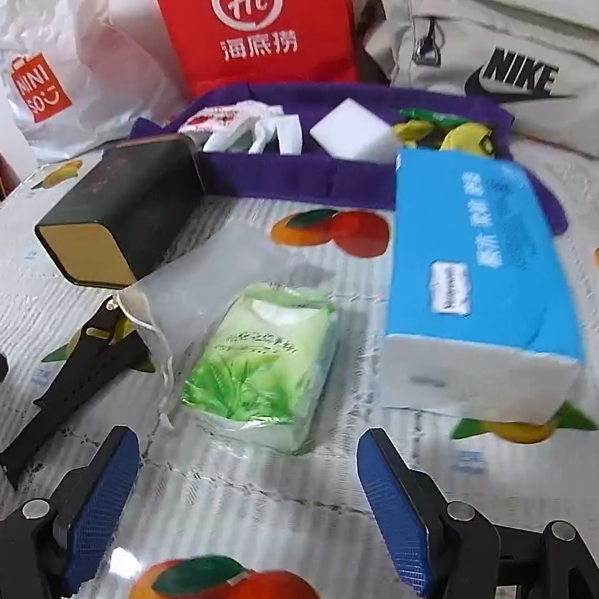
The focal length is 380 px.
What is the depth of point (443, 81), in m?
0.317
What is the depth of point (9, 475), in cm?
18.1
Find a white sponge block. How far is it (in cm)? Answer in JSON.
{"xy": [352, 133], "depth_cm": 26.4}
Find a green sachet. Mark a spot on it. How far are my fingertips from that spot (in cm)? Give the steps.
Where the fingertips would meet: pixel (252, 439), depth ≈ 12.9 cm
Green sachet: pixel (256, 383), depth ≈ 16.5 cm
Forward = object depth - fingertip depth = 16.5 - 12.9 = 3.6 cm
Right of the fingertips ≈ 0.2 cm
Down from the fingertips ≈ -1.5 cm
Straight-line distance = √(forward² + right² + down²) = √(3.6² + 0.2² + (-1.5)²) = 3.9 cm
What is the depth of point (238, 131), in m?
0.317
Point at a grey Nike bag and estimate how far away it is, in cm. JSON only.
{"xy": [505, 60], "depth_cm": 26.0}
